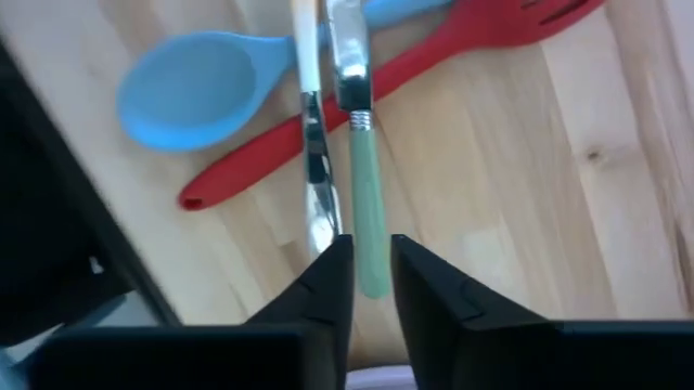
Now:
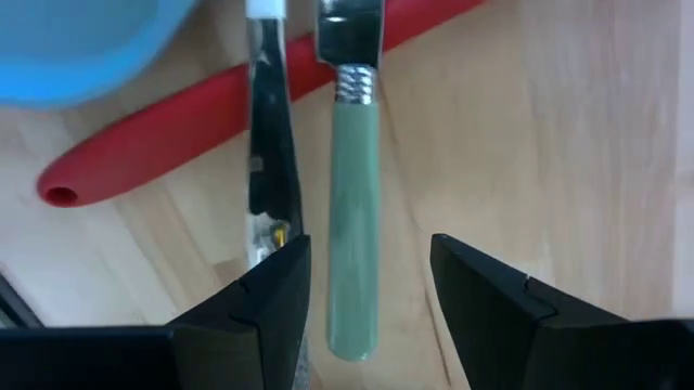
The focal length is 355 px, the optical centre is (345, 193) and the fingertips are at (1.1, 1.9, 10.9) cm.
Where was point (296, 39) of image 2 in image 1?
[327, 99]
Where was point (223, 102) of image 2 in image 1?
[286, 138]
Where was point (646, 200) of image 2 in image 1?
[560, 177]
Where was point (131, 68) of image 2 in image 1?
[232, 128]
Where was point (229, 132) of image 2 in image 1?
[289, 155]
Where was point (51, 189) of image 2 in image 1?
[186, 200]
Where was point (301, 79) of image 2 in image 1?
[332, 119]
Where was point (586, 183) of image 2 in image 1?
[516, 170]
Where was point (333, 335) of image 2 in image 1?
[363, 284]
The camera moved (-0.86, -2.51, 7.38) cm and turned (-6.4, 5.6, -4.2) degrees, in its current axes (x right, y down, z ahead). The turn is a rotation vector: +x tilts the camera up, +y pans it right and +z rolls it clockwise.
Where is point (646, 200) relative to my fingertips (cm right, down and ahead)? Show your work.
Same point in image 1: (560, 177)
Lens distortion: small
Corrected for the turn = (560, 177) rotated by (6.4, -5.6, 4.2) degrees = (519, 153)
Parallax in x = 519 - 646 = -127 px
Pixels from centre = 519 - 345 = 174 px
Depth = (focal length · move right - pixels from centre · move ahead) / parallax = (355 · (-0.86) - 174 · 7.38) / (-127) = (-305.3 - 1284.12) / (-127) = -1589.42 / (-127) = 12.5 cm
Right of the camera ≈ 10.8 cm
Down from the camera ≈ 0.3 cm
From the fingertips = (right, down, depth) - fingertips = (10.8, 0.3, 12.5) - (1.1, 1.9, 10.9) = (9.7, -1.6, 1.6) cm
Between the fingers? no
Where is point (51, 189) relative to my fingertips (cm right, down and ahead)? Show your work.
Same point in image 1: (186, 200)
Lens distortion: small
Corrected for the turn = (186, 200) rotated by (6.4, -5.6, 4.2) degrees = (143, 146)
Parallax in x = 143 - 51 = 92 px
Pixels from centre = 143 - 345 = -202 px
Depth = (focal length · move right - pixels from centre · move ahead) / parallax = (355 · (-0.86) - (-202) · 7.38) / 92 = (-305.3 - (-1490.76)) / 92 = 1185.46 / 92 = 12.9 cm
Right of the camera ≈ -10.9 cm
Down from the camera ≈ -0.2 cm
From the fingertips = (right, down, depth) - fingertips = (-10.9, -0.2, 12.9) - (1.1, 1.9, 10.9) = (-12.0, -2.1, 2.0) cm
Between the fingers? no
